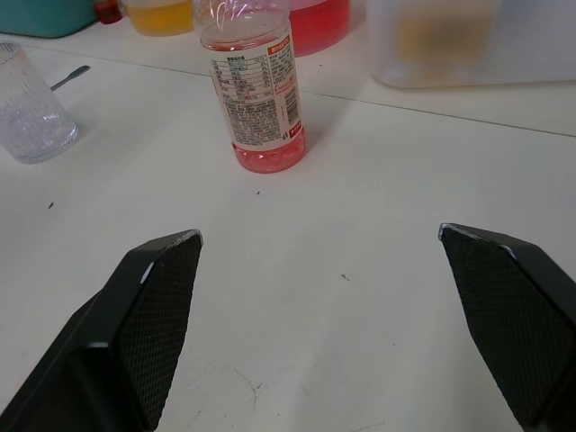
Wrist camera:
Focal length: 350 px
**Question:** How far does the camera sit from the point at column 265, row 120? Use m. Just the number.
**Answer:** 0.257

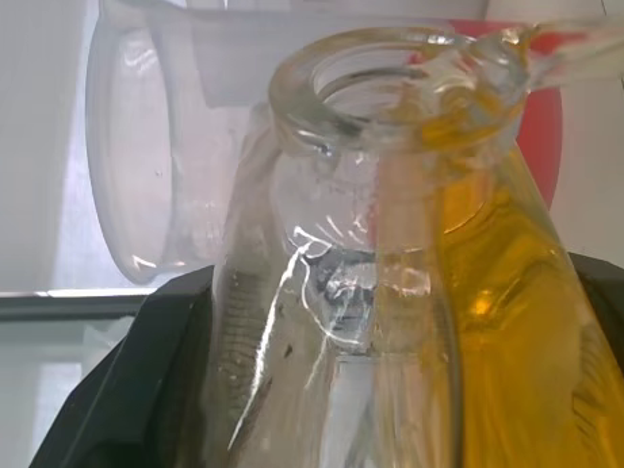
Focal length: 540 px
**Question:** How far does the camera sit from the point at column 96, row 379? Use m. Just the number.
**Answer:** 0.067

